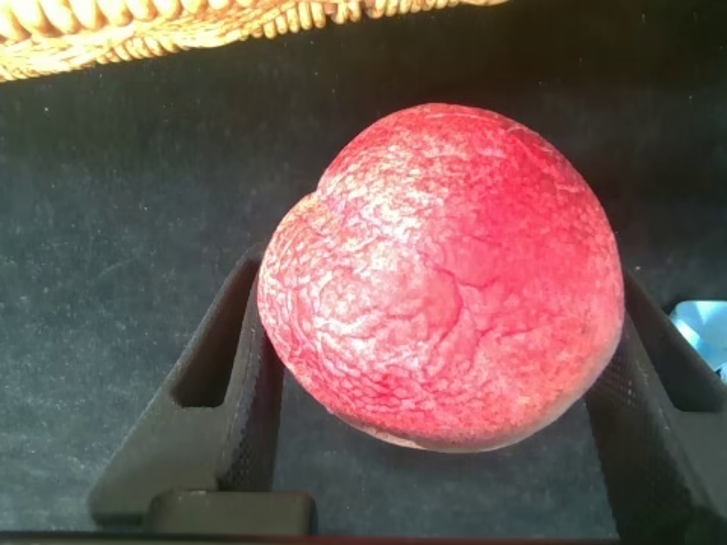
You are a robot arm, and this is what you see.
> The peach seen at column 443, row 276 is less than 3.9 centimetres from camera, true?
no
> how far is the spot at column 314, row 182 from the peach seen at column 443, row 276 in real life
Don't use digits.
six centimetres
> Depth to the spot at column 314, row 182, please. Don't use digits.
twelve centimetres
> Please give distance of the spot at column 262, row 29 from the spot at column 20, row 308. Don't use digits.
ten centimetres
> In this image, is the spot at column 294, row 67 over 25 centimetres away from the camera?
no
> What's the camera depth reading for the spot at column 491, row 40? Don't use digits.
eleven centimetres
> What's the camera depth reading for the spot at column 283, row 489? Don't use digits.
sixteen centimetres
